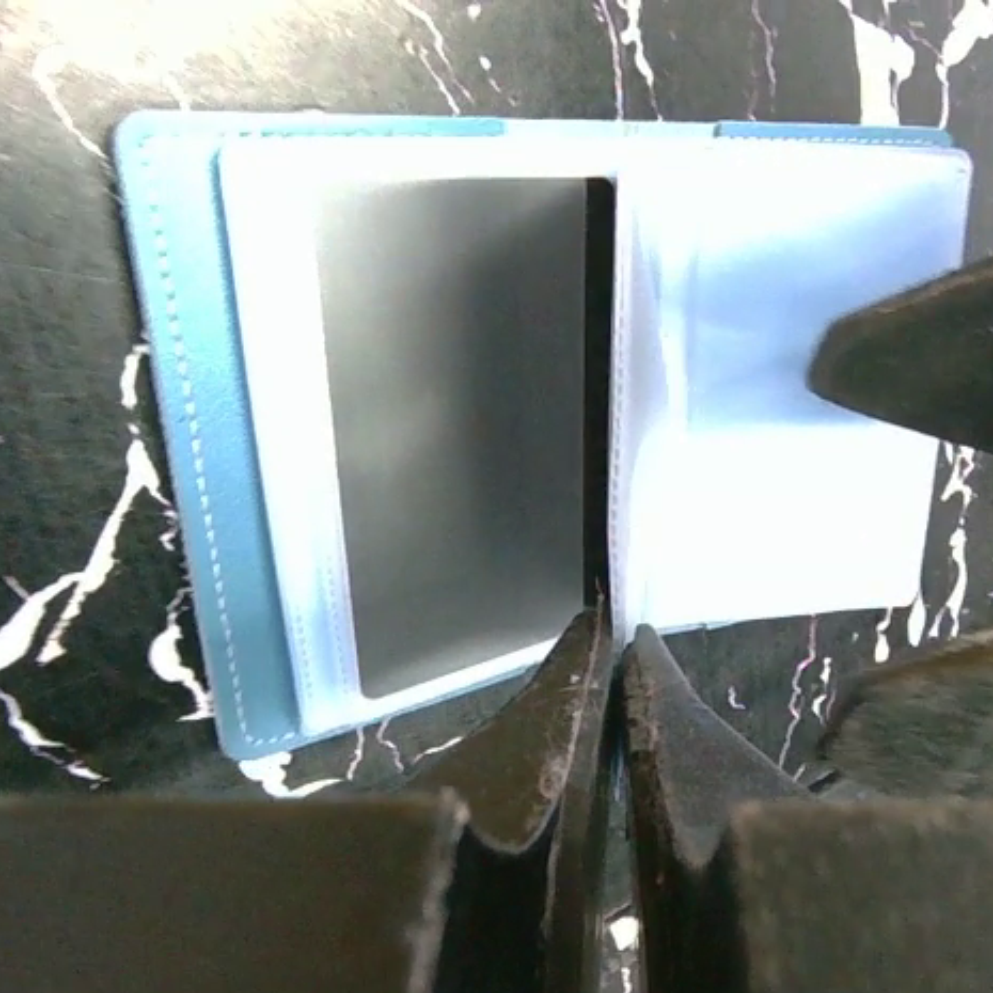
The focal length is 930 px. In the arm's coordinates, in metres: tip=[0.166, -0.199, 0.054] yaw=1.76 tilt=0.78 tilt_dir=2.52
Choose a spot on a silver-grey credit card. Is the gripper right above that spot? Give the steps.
Silver-grey credit card: at (455, 428)
Spot straight below the gripper: (505, 557)
Offset right in the picture: about -0.008 m
Offset up in the picture: about 0.027 m
Picture right, in the arm's axes = (cos(yaw), sin(yaw)) = (cos(1.76), sin(1.76)) = (-0.188, 0.982)
Picture up, in the arm's axes = (-sin(yaw), cos(yaw)) = (-0.982, -0.188)
Move = offset right * picture right + offset up * picture up = -0.008 * (-0.188, 0.982) + 0.027 * (-0.982, -0.188) = (-0.025, -0.013) m
Goal = tip + move = (0.166, -0.199) + (-0.025, -0.013) = (0.141, -0.212) m
Length of the move = sqrt((-0.025)^2 + (-0.013)^2) = 0.028 m
Lined up (within 0.02 m)? 0.028 >= 0.02, so no
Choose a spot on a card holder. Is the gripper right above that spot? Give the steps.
Card holder: at (786, 321)
Spot straight below the gripper: (505, 557)
Offset right in the picture: about 0.060 m
Offset up in the picture: about 0.040 m
Picture right, in the arm's axes = (cos(yaw), sin(yaw)) = (cos(1.76), sin(1.76)) = (-0.188, 0.982)
Picture up, in the arm's axes = (-sin(yaw), cos(yaw)) = (-0.982, -0.188)
Move = offset right * picture right + offset up * picture up = 0.060 * (-0.188, 0.982) + 0.040 * (-0.982, -0.188) = (-0.051, 0.051) m
Goal = tip + move = (0.166, -0.199) + (-0.051, 0.051) = (0.115, -0.148) m
Length of the move = sqrt((-0.051)^2 + 0.051^2) = 0.072 m
Lined up (within 0.02 m)? 0.072 >= 0.02, so no
